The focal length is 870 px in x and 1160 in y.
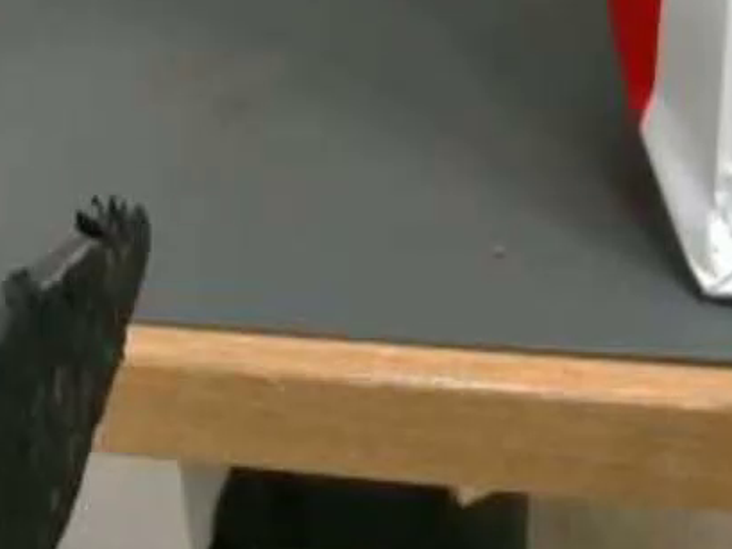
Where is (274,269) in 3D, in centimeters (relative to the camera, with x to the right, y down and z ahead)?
(-2.6, -0.1, 26.3)

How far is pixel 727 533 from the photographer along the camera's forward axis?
1.268 meters

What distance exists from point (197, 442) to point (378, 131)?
0.118 meters

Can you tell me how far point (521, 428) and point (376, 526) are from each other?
1.057 m

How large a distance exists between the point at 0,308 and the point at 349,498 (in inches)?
46.90

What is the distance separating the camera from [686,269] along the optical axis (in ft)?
0.822

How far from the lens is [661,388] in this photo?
0.721 feet

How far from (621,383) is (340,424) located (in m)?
0.075

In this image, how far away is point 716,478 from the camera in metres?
0.224

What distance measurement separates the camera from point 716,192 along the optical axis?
0.741 feet

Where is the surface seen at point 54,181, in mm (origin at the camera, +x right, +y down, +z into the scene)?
(-107, -24, 310)

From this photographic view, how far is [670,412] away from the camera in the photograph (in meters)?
0.218

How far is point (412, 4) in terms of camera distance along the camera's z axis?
433mm

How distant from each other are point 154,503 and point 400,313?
1.015 meters

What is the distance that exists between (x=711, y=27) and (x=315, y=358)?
12.2 centimetres

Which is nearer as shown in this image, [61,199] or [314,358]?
[314,358]

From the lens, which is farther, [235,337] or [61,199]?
[61,199]

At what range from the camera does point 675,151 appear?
237 mm

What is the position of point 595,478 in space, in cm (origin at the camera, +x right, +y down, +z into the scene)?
(6.2, 4.1, 23.0)

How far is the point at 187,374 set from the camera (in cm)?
24.1
